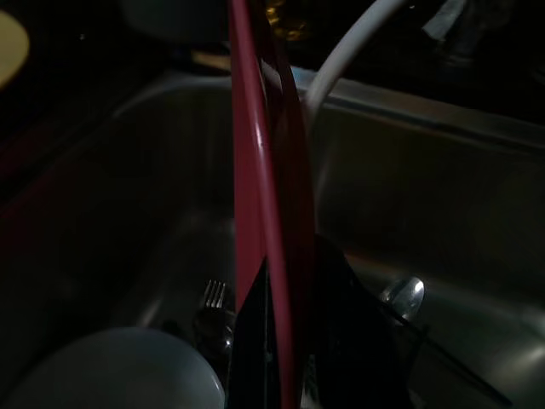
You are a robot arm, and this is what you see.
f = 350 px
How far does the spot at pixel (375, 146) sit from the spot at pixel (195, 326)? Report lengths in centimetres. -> Roughly 24.2 centimetres.
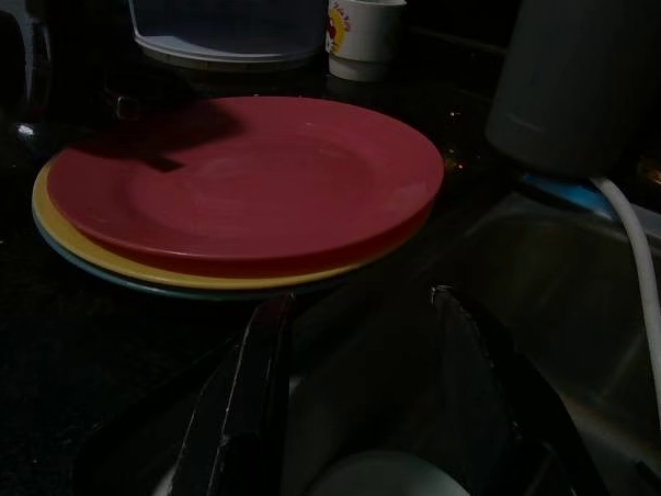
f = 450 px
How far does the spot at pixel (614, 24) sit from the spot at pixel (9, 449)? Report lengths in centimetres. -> Roughly 37.2 centimetres.
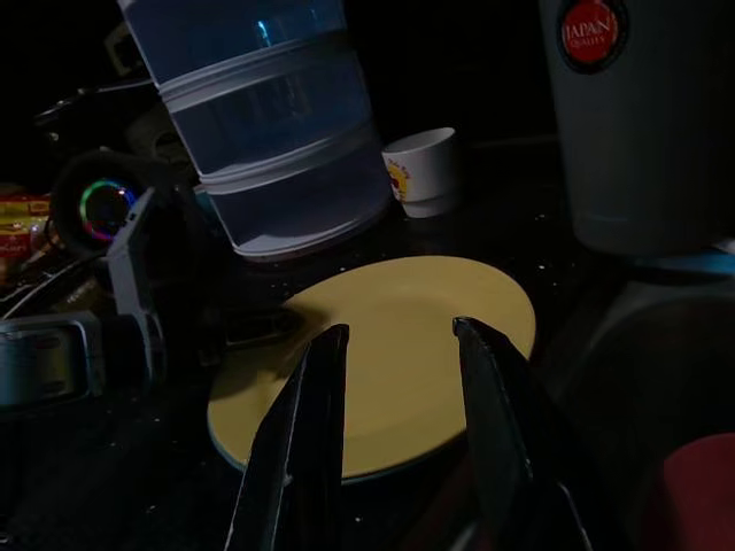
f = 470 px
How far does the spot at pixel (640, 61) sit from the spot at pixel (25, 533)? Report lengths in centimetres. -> Roughly 44.3 centimetres.
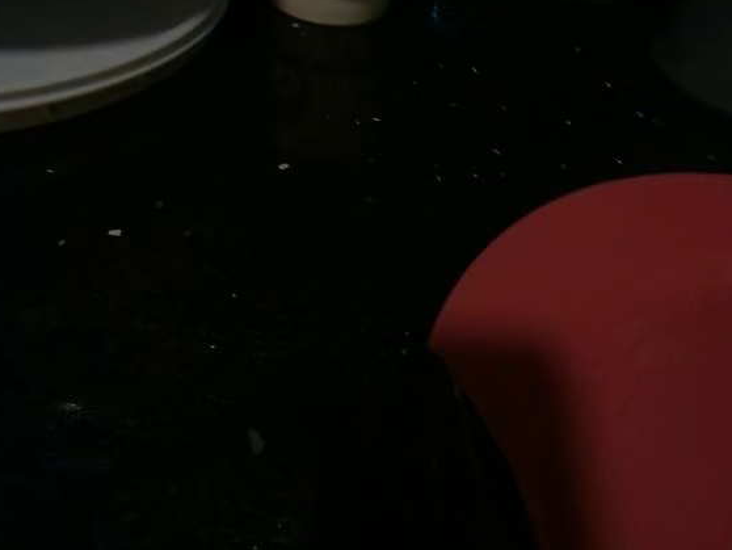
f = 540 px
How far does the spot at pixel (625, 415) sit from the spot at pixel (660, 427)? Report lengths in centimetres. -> Roughly 0.8 centimetres.
